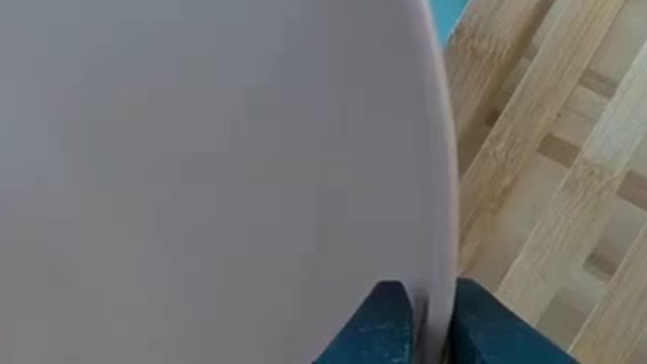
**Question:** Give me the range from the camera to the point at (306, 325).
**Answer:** Roughly 14.0 cm from the viewpoint.

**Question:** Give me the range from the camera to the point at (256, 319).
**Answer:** Roughly 14.9 cm from the viewpoint.

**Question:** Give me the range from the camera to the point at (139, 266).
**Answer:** Roughly 16.7 cm from the viewpoint.

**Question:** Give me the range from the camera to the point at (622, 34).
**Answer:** Roughly 36.9 cm from the viewpoint.

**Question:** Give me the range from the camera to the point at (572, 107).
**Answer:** Roughly 37.3 cm from the viewpoint.

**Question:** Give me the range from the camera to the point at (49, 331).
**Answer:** Roughly 18.1 cm from the viewpoint.

